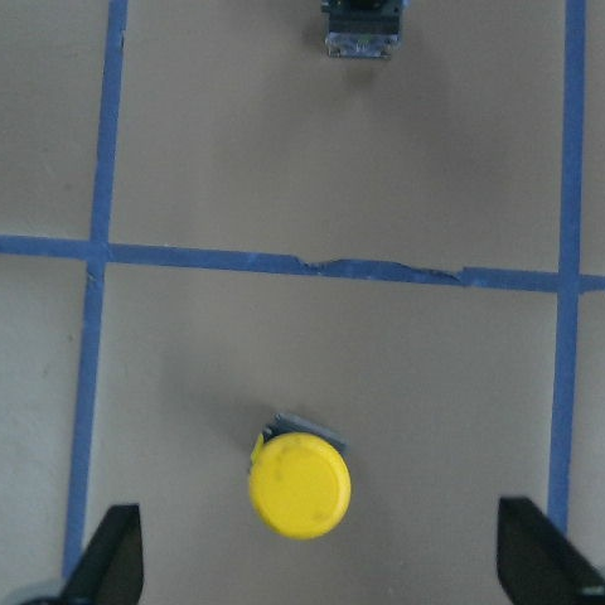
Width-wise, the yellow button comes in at 4cm.
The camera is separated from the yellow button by 22cm.
